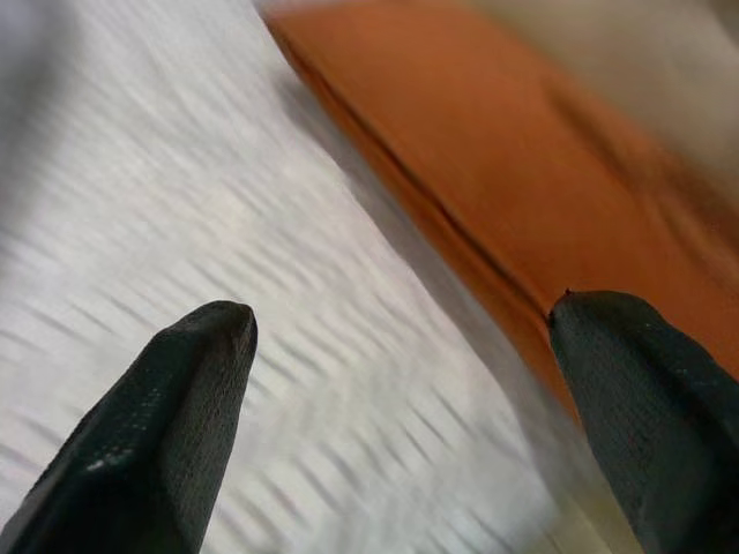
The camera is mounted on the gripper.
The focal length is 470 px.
**Question:** If you measured from the camera, would the spot at (x=293, y=450) or the spot at (x=330, y=130) be closer? Answer in a sentence.
**Answer:** The spot at (x=293, y=450) is nearer.

**Question:** distance from camera to the spot at (x=14, y=431) in centimeters? Tell me briefly.
**Answer:** Depth: 23.3 cm.

**Question:** Compute the norm of the vector from the spot at (x=282, y=434) to the spot at (x=14, y=431). I need it in centimeters. Tell me briefly.
**Answer:** Looks like 13.3 cm.

